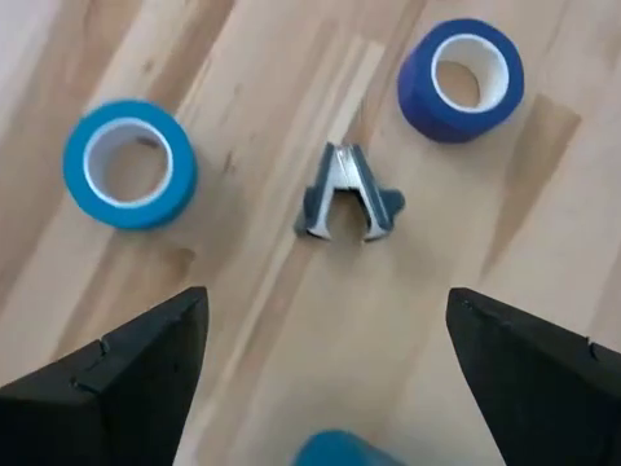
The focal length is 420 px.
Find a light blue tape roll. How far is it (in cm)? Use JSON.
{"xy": [128, 121], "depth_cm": 20.2}
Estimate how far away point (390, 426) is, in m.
0.230
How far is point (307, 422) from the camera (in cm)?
22.5
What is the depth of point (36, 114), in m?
0.221
